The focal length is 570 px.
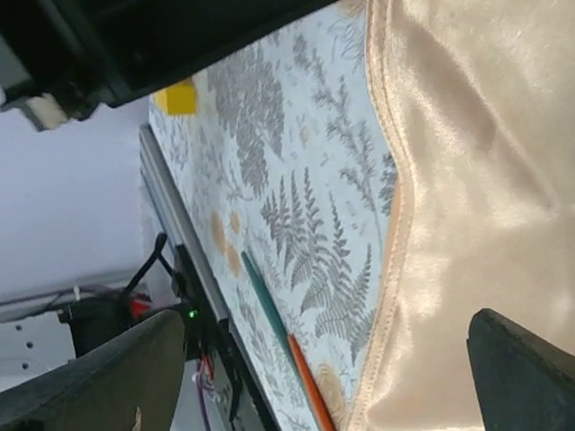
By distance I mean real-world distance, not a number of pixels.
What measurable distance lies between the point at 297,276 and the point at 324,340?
46 millimetres

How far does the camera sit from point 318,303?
0.340 m

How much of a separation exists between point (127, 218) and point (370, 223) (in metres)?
0.676

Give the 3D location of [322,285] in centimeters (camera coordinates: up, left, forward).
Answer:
(-4.1, -2.1, 33.1)

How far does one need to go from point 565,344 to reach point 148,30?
15.5 centimetres

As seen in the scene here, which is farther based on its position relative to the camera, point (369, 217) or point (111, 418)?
point (369, 217)

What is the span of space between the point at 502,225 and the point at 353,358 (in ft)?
0.488

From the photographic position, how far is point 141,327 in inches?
5.07

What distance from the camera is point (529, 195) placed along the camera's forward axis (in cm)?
17.5

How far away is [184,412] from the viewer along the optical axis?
2.800ft

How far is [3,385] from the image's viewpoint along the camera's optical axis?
0.472 meters

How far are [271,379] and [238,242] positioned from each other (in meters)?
0.114

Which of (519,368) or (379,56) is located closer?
(519,368)

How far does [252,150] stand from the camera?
40.0cm

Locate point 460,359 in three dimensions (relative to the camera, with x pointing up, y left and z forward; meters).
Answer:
(-0.058, -0.069, 0.218)

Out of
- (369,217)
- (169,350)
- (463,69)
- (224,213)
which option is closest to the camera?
(169,350)

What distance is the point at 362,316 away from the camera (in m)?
0.292

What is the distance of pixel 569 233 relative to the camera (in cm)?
16.3

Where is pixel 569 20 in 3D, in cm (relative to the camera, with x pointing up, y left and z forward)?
(5.4, -7.9, 15.4)

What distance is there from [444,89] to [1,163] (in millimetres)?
679

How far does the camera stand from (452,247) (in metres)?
0.213

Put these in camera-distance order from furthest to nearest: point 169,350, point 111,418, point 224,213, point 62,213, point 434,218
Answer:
point 62,213, point 224,213, point 434,218, point 169,350, point 111,418

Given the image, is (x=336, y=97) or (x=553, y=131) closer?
(x=553, y=131)
